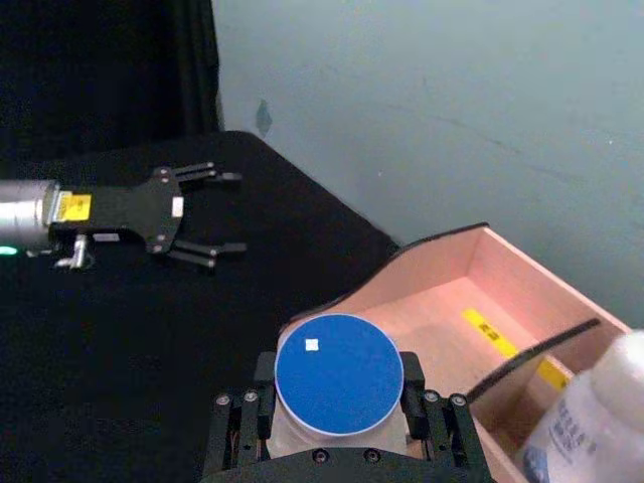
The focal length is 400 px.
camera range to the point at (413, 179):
48.1 cm
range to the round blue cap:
14.0 cm
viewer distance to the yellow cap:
not in the image
